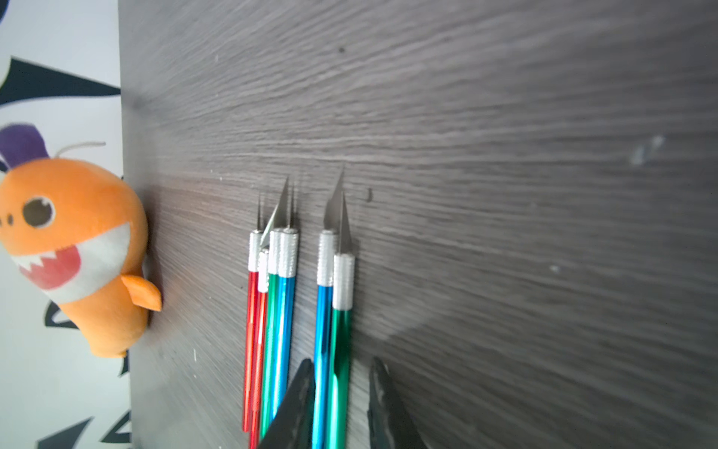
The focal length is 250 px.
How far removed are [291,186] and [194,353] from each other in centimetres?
18.0

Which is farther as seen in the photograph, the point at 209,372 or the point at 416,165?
the point at 209,372

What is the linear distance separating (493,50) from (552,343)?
0.073m

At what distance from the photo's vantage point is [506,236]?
6.8 centimetres

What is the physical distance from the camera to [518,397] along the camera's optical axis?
6.8 centimetres

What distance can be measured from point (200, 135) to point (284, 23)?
0.349 ft

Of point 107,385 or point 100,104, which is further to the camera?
point 107,385

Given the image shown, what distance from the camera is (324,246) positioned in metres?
0.103

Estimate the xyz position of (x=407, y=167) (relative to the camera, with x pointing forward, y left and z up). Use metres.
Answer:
(0.085, -0.021, 0.018)

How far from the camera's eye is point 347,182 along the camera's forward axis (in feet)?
0.331

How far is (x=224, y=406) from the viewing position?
0.182 metres

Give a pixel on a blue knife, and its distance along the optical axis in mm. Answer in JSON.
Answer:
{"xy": [322, 350], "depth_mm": 100}

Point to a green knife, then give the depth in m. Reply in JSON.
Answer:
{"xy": [341, 333], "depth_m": 0.099}

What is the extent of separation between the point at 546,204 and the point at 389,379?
65 mm

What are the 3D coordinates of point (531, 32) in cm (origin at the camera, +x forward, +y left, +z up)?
(6.3, -4.7, 4.5)

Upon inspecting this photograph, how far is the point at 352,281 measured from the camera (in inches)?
3.88

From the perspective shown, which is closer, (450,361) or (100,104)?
(450,361)

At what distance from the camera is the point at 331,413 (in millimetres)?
99

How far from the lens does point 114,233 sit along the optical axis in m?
0.229
